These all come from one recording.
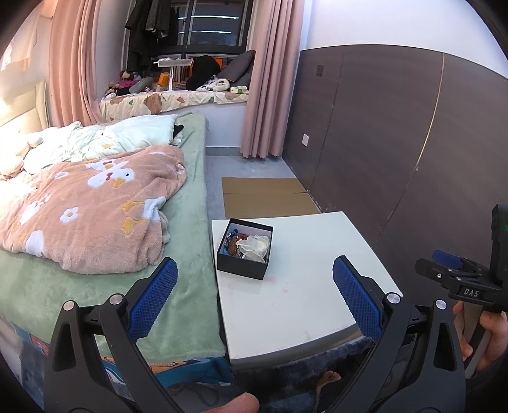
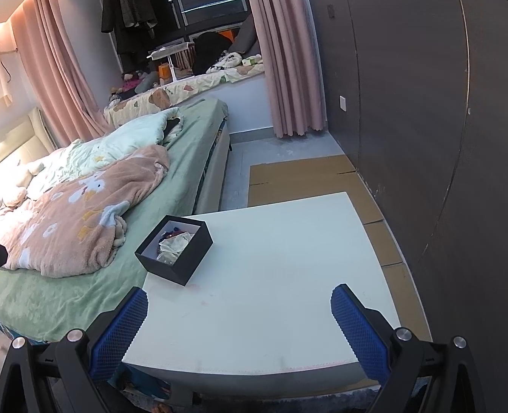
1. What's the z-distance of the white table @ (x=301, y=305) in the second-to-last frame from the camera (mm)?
361
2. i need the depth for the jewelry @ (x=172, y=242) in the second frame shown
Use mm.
421
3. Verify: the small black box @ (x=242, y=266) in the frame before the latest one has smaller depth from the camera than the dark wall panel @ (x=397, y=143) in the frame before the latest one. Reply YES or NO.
YES
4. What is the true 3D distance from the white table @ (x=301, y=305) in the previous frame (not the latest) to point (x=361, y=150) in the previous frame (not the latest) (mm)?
931
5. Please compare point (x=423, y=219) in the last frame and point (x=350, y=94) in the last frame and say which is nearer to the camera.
point (x=423, y=219) in the last frame
